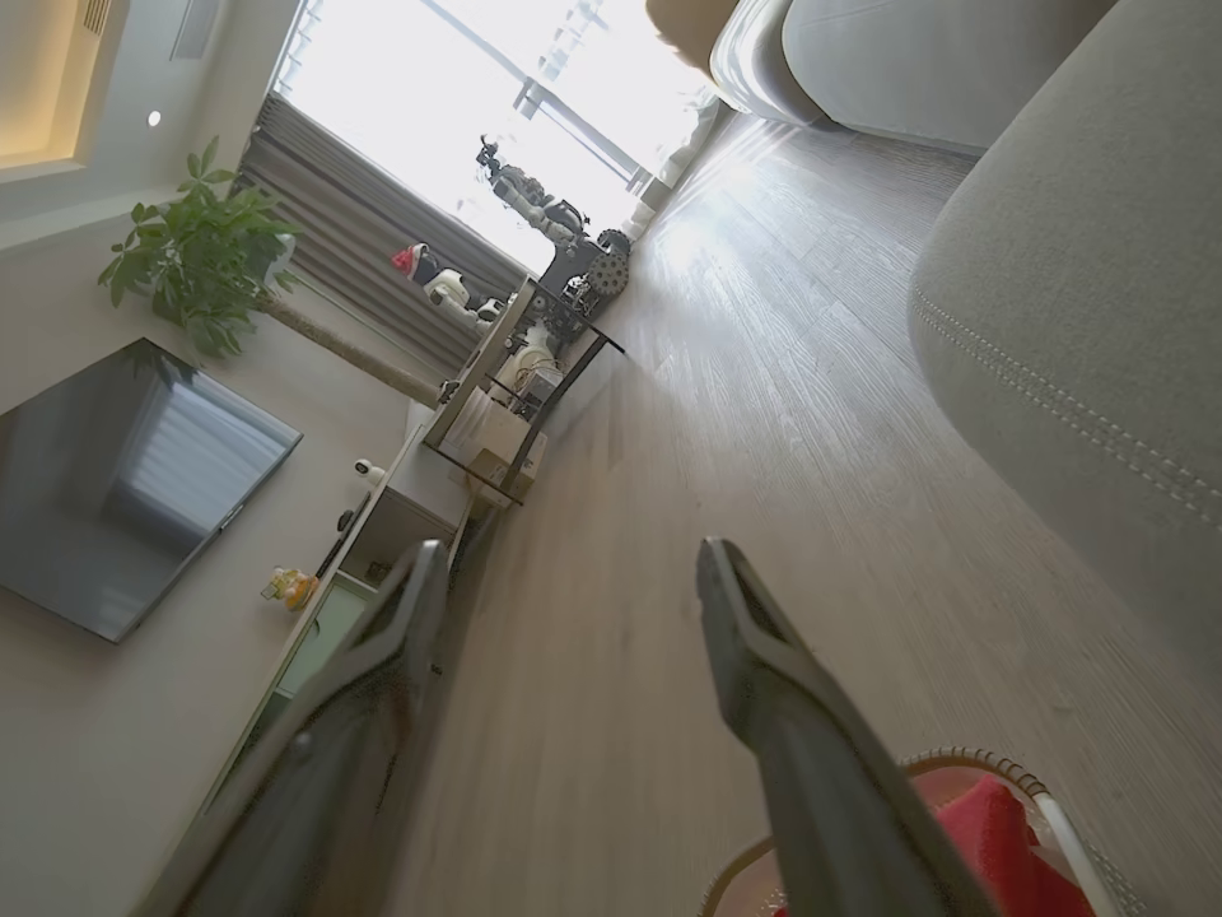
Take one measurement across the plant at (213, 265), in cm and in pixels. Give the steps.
True span ≈ 85.0 cm
Edges: (145, 202), (260, 309)
Span in the image = √((260 - 145)² + (309 - 202)²) = 157 px
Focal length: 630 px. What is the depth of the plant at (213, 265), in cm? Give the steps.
Distance = focal length · true span / span in the image = 630 · 85.0 / 157 = 341.1 cm
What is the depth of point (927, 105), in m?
0.840
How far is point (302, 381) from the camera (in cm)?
321.9
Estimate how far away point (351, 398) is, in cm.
332.3
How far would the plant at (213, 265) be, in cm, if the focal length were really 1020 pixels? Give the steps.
Distance = focal length · true span / span in the image = 1020 · 85.0 / 157 = 552.2 cm
